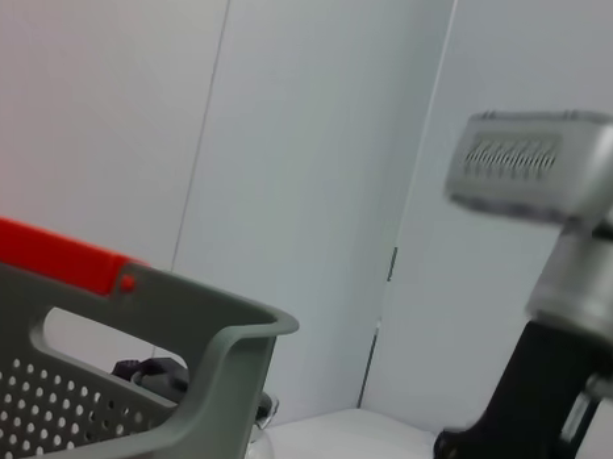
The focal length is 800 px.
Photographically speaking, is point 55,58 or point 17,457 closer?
point 17,457

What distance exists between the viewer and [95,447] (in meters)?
0.252

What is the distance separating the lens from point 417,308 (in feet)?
3.201

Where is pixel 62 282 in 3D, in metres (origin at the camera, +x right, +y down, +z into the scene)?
(-0.134, 0.029, 0.447)

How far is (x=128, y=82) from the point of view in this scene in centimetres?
58.0

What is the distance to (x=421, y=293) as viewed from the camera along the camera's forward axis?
975 millimetres

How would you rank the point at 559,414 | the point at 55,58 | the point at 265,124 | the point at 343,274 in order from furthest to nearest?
the point at 343,274 → the point at 265,124 → the point at 55,58 → the point at 559,414

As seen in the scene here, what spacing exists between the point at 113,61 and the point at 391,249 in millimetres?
501

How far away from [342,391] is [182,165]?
1.385 ft

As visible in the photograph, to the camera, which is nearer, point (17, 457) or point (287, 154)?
point (17, 457)

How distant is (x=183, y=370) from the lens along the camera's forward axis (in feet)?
1.690

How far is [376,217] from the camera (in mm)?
937

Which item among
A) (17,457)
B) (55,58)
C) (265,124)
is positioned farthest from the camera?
(265,124)

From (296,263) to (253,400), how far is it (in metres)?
0.484

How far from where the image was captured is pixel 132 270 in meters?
0.426

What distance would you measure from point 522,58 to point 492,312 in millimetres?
301

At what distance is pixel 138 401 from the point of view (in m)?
0.413

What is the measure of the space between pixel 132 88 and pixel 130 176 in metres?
0.064

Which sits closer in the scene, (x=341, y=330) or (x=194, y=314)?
(x=194, y=314)

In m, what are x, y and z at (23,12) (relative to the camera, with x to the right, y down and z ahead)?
(-0.172, -0.132, 0.500)

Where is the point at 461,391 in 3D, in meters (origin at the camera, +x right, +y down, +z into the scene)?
(0.183, 0.192, 0.943)

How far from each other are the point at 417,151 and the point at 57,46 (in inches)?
21.68

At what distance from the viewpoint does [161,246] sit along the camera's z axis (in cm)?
64.2
